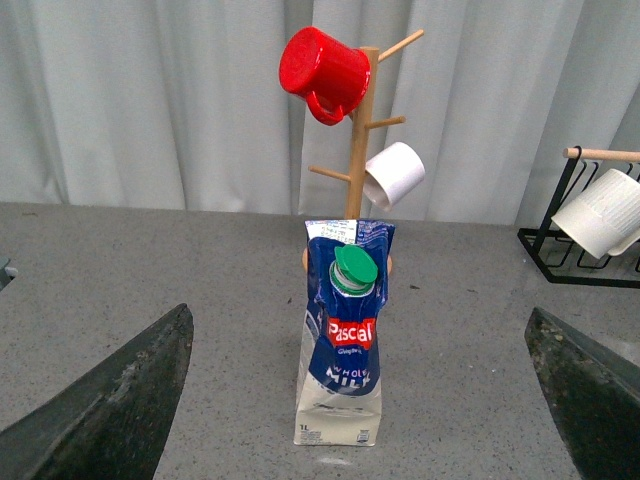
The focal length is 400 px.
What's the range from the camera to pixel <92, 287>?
About 518 millimeters.
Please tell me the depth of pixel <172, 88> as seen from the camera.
About 600 millimeters.
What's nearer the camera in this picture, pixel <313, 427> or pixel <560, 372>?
Pixel <560, 372>.
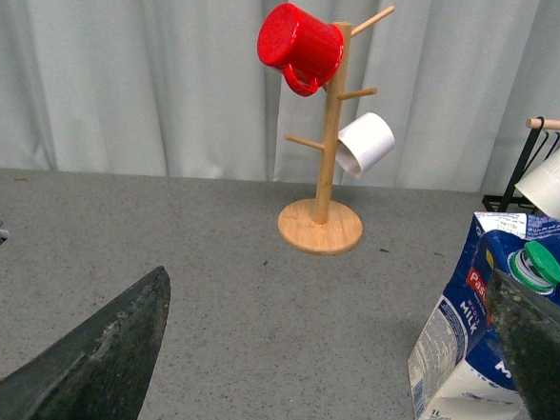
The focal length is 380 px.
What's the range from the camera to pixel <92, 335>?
About 72 millimeters.
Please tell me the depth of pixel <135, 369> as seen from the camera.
About 83 millimeters.
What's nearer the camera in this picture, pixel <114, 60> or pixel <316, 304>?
Pixel <316, 304>.
